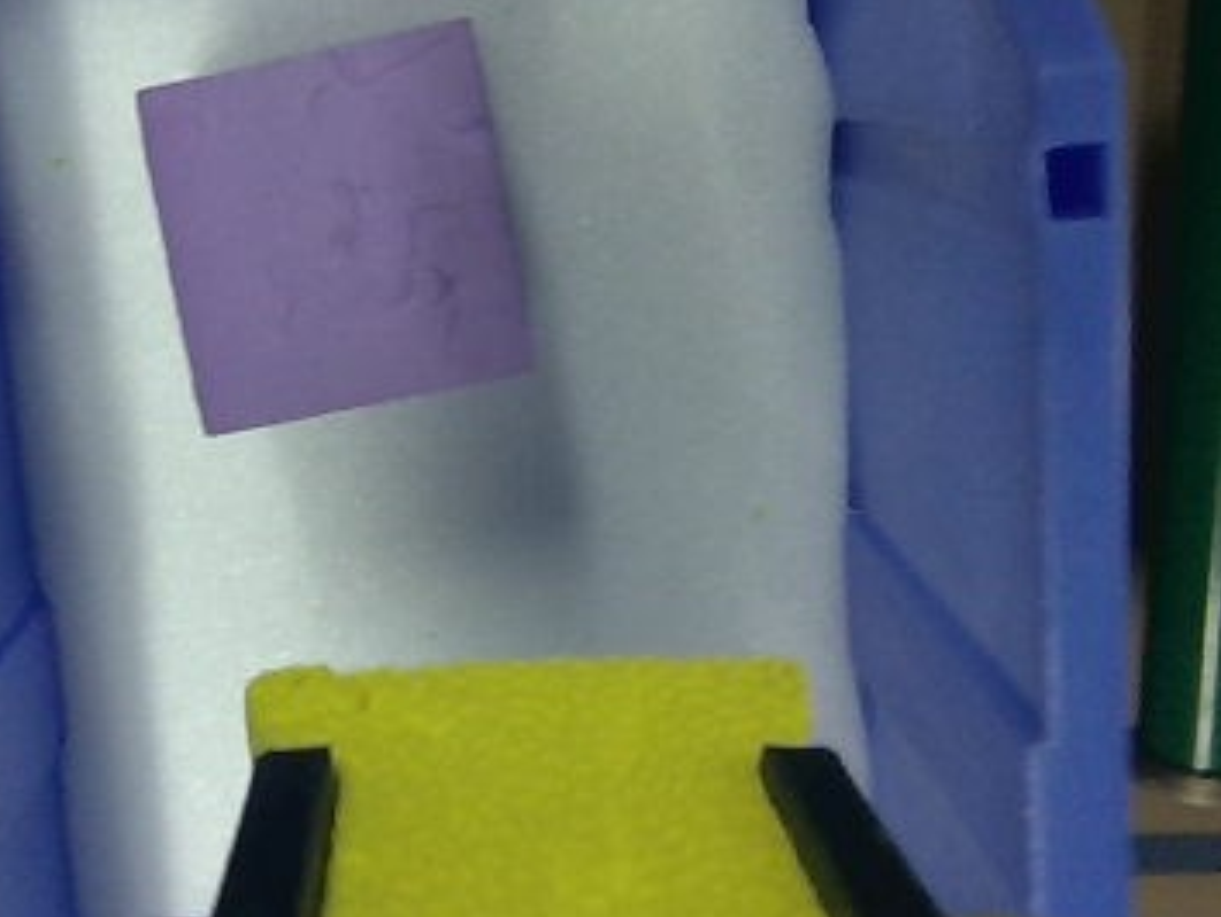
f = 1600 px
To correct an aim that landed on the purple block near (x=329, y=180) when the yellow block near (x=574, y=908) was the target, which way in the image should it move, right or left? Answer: Right.
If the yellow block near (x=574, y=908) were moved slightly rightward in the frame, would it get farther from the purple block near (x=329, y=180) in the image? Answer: Yes.
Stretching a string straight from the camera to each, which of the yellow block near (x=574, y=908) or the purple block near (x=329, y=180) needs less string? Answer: The yellow block.
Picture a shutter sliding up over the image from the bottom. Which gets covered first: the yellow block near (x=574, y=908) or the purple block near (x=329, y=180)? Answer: The yellow block.
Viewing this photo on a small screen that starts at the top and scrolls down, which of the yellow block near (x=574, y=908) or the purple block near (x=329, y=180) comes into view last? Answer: The yellow block.
